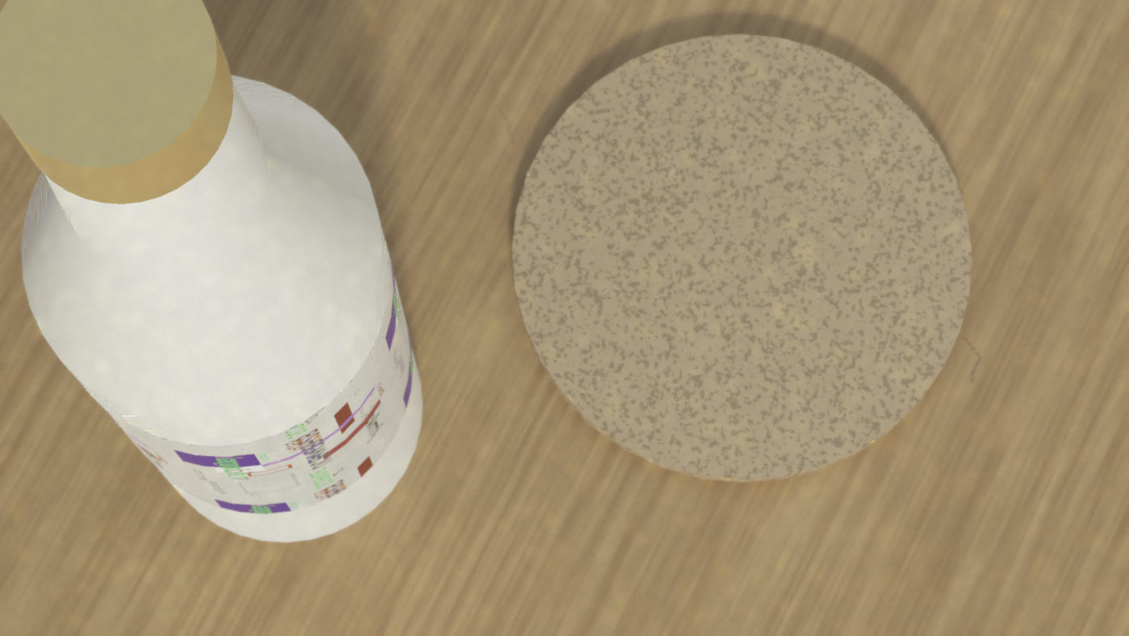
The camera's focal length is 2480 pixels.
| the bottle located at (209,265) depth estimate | 14.7 inches. |
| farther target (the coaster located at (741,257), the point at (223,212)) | The coaster located at (741,257). |
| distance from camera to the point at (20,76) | 12.7 inches. |
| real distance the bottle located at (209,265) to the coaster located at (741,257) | 8.0 inches. |
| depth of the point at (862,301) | 21.7 inches. |
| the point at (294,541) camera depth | 21.3 inches. |
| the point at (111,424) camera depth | 21.5 inches. |
